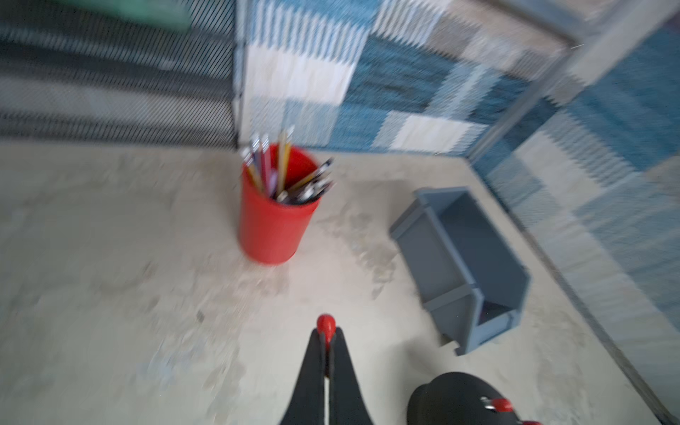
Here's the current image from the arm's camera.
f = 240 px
Query: Out of pixel 584,181 and the black dome seen at 453,395, which is closer in?
Result: black dome seen at 453,395
Query: Check whether the distance from the camera to pixel 591,192 exceeds 0.3 meters.
Result: Yes.
Query: Please tell me the depth of pixel 338,291 as seen from the camera. I need it in m. Just the number.
Result: 0.400
